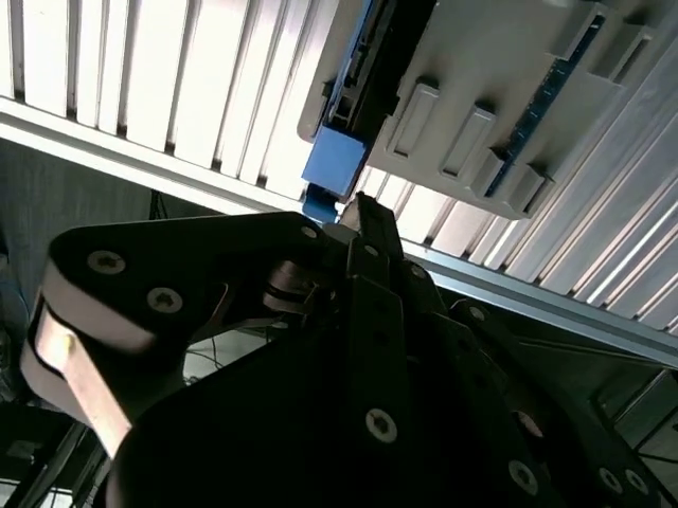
**Question:** Which of point (160,28) and point (34,255) is the camera farther from?
**Answer:** point (34,255)

**Question:** Is point (247,344) in front of point (142,327), as seen from the camera? Write 1 for yes and 0 for no.
**Answer:** 0

**Question:** Compute the depth of point (537,55) in camera coordinates.
**Answer:** 29.1 cm

